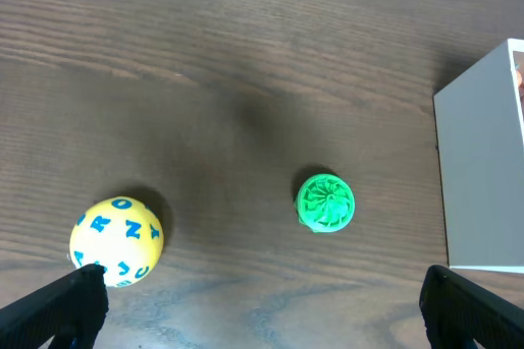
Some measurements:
If the lettered ball is towed to the left on screen, is it being pulled toward the green round toy?
a) yes
b) no
Answer:
b
Between saying the lettered ball is on the photo's right and saying it is on the photo's left, which is accurate, the second or the first?
a) the second
b) the first
Answer:
a
